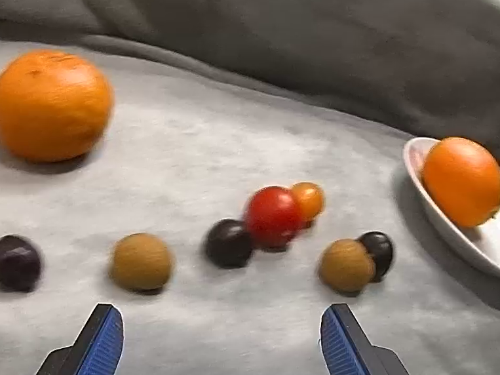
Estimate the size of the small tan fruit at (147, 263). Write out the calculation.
Real size ≈ 2.7 cm
Edges: (111, 258), (173, 267)
Apparent size = √((173 - 111)² + (267 - 258)²) = 63 px
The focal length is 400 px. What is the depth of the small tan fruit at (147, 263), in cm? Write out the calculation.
Depth = focal length · real size / apparent size = 400 · 2.7 / 63 = 17.1 cm
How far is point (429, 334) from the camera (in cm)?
19.8
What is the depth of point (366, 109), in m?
0.39
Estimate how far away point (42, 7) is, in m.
0.29
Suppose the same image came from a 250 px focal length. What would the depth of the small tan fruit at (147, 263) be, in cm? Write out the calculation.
Depth = focal length · real size / apparent size = 250 · 2.7 / 63 = 10.7 cm
